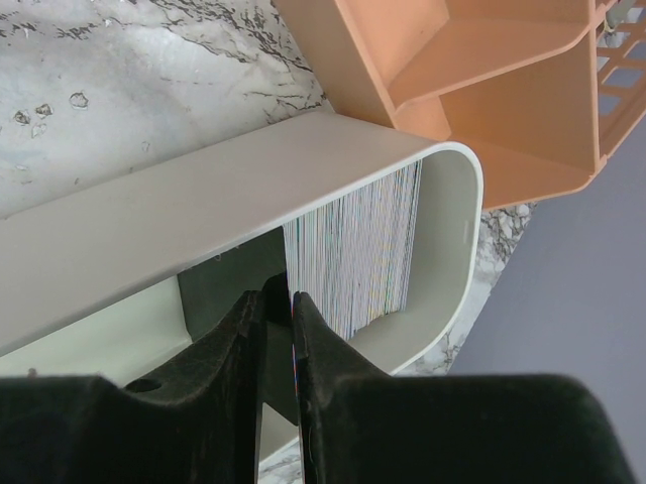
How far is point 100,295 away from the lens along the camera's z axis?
0.100 metres

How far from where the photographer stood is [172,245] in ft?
0.378

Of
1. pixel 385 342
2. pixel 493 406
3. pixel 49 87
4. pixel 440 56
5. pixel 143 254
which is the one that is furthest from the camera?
pixel 385 342

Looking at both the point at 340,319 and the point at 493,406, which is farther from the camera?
the point at 340,319

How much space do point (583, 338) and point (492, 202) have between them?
0.773 feet

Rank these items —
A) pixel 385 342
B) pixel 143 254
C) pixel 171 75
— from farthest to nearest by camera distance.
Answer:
pixel 385 342 > pixel 171 75 > pixel 143 254

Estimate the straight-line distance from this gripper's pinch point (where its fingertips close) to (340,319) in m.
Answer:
0.053

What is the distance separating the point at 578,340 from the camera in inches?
15.58

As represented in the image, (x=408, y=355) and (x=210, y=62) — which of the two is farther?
(x=408, y=355)

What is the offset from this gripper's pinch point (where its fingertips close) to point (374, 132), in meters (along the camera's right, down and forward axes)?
(0.035, -0.062, 0.024)

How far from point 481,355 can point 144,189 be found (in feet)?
1.300

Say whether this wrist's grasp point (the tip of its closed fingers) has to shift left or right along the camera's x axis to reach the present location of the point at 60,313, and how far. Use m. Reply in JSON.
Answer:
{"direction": "left", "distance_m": 0.045}

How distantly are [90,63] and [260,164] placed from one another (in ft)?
0.224

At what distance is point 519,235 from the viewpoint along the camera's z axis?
40.3cm

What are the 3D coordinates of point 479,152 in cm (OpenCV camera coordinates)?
(8.7, -5.0, 25.1)

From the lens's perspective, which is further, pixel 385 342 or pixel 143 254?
pixel 385 342

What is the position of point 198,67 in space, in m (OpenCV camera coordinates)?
(-0.049, -0.069, 0.169)

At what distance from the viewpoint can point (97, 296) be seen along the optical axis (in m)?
0.100

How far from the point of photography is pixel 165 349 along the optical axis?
209mm

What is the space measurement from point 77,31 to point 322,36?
0.088 meters

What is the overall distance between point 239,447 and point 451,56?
166 millimetres

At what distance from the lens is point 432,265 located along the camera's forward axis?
0.202 m

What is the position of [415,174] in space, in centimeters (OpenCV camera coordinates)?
(3.8, -2.8, 18.3)

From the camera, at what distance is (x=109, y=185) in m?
0.156

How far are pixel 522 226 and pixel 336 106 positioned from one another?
0.258 meters

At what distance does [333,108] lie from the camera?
21.5 centimetres

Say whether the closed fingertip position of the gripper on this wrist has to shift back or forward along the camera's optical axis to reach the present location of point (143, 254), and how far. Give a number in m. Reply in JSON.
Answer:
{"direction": "back", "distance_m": 0.036}
